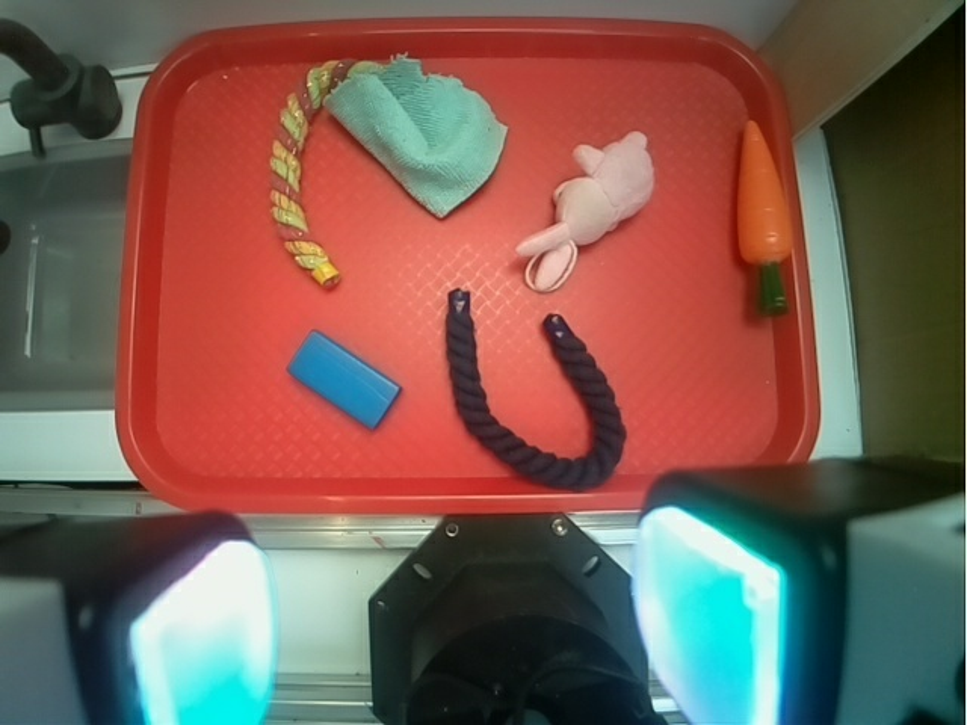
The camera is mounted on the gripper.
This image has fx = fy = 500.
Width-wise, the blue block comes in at 2.8 cm.
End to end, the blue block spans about 6.1 cm.
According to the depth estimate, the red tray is 28.7 cm from the camera.
